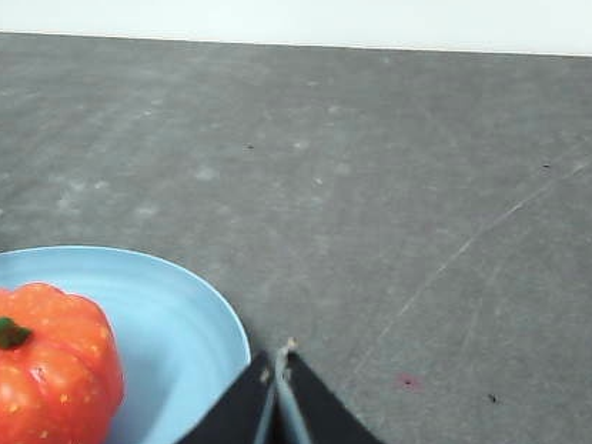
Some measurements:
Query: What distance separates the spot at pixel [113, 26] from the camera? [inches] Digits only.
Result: 31.0
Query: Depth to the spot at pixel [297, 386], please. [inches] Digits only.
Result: 4.3
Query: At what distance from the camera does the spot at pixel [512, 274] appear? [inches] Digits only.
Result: 14.4
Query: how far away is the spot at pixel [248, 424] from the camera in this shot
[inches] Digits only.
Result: 3.7
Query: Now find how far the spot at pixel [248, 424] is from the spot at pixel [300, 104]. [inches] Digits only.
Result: 20.3
